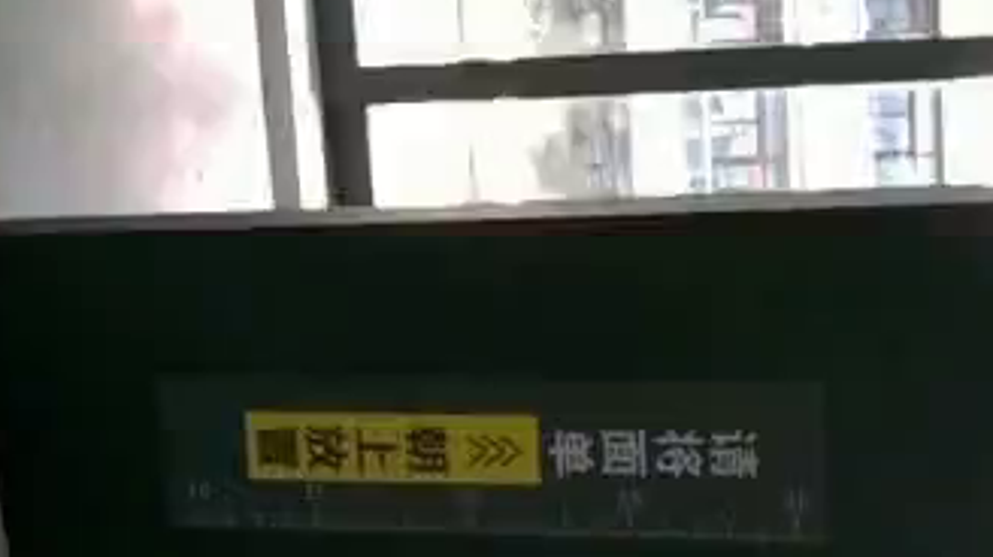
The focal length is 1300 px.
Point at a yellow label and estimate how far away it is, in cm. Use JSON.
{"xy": [455, 449], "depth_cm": 38.3}
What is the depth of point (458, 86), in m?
2.415
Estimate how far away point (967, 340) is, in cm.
35.3
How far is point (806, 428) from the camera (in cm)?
36.4
